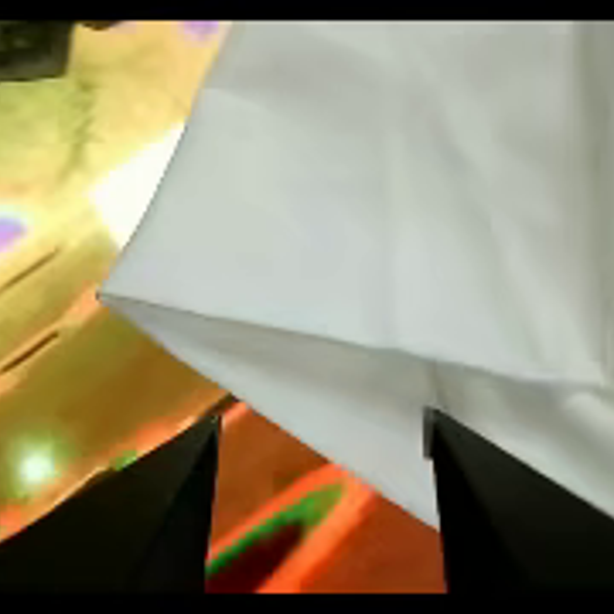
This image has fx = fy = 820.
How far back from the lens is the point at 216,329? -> 39.3 cm.
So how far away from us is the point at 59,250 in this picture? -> 40.5 cm.
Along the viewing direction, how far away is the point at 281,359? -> 39.3 cm.
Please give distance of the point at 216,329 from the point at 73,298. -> 7.2 cm.
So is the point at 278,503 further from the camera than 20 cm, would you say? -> Yes.
